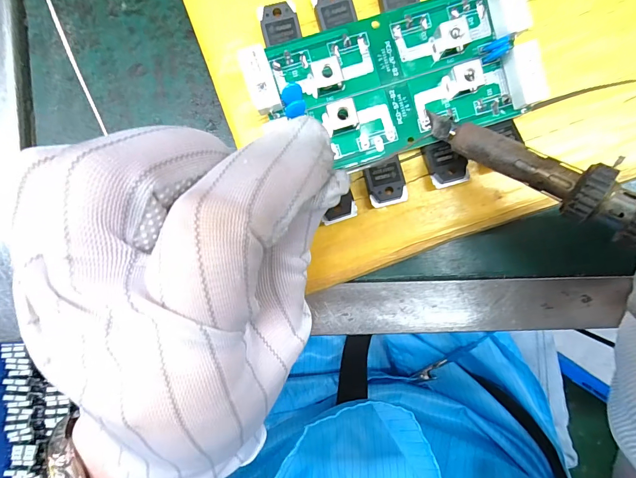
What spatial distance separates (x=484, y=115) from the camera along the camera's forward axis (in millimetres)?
142

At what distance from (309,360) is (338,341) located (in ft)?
0.108

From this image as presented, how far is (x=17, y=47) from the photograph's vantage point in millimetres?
159

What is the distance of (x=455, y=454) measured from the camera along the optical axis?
0.714 feet

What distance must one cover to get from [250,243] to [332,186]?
35 mm

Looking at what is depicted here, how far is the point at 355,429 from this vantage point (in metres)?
0.252

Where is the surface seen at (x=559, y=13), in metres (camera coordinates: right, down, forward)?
(0.103, -0.096, 0.147)

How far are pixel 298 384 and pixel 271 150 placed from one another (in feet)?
0.898

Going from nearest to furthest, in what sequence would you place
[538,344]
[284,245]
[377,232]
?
1. [284,245]
2. [377,232]
3. [538,344]

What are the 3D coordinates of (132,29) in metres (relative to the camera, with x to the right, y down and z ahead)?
(-0.083, -0.094, 0.162)

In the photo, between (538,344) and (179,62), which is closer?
(179,62)

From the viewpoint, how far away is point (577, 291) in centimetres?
16.3

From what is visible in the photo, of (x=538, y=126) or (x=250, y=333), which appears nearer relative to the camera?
(x=250, y=333)

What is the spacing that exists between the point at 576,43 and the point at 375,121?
0.094 meters

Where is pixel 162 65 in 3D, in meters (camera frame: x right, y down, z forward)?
(-0.070, -0.079, 0.162)

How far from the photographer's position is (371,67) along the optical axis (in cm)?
13.9

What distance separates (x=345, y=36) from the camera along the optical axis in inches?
5.43

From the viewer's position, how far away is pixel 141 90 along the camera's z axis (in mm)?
163

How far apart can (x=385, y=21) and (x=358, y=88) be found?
2.8 cm

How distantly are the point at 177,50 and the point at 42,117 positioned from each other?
67mm

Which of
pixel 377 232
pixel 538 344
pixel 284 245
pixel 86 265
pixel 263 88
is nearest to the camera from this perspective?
pixel 86 265

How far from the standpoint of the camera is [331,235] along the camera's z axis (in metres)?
0.151

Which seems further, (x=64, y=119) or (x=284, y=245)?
(x=64, y=119)
